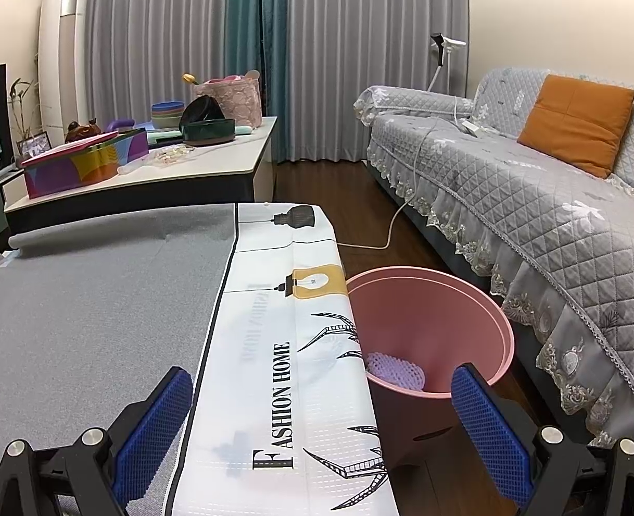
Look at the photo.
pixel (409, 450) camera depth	38.1 cm
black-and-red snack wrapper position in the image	not in frame
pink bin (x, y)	(430, 326)
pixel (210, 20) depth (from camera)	170.3 cm
